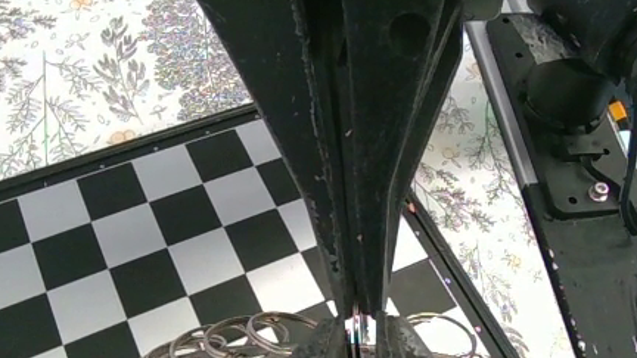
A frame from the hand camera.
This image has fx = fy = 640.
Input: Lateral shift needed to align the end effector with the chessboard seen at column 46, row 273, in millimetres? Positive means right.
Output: -185
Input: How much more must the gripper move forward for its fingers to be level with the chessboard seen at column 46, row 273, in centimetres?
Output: 14.2
